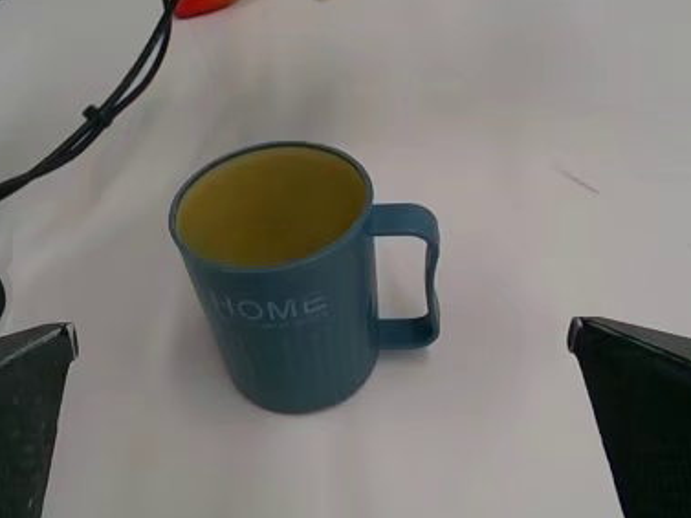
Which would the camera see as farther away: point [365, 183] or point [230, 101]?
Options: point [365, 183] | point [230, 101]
point [230, 101]
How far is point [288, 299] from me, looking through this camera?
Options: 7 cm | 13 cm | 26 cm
26 cm
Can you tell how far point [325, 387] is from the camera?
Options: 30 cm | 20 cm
30 cm
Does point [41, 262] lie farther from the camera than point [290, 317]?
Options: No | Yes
Yes
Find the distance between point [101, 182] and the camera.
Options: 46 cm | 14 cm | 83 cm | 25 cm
46 cm
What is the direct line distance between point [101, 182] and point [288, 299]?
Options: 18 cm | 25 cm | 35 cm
25 cm
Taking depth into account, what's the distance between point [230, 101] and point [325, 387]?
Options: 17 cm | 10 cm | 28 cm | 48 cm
28 cm
